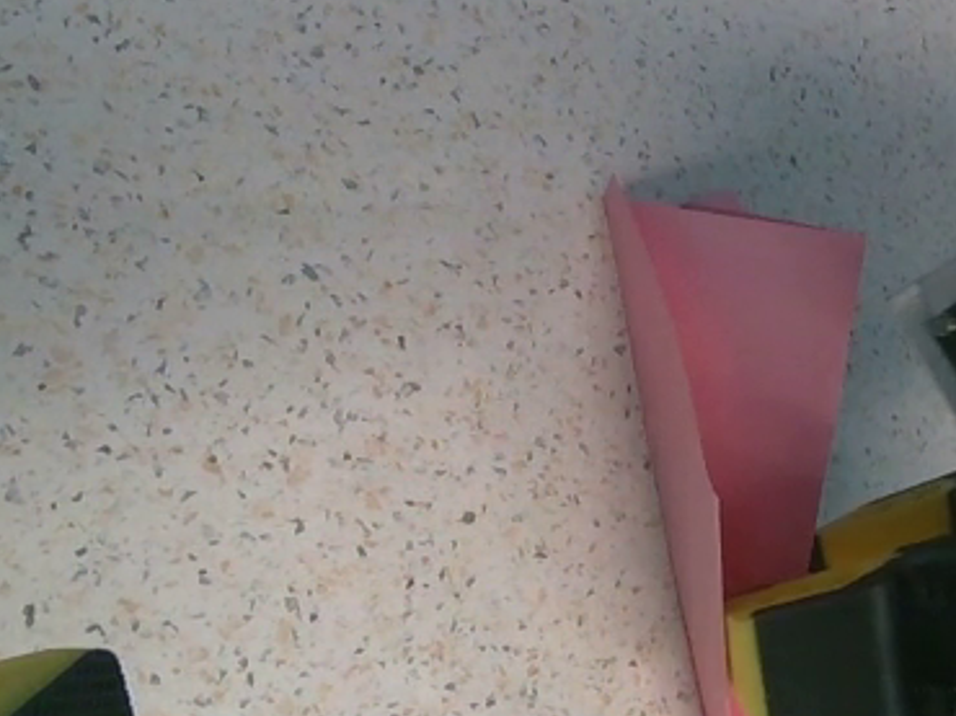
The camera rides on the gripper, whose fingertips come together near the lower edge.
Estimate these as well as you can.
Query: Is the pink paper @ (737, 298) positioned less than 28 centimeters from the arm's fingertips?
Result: Yep
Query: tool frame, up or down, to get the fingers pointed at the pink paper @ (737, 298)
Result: Down
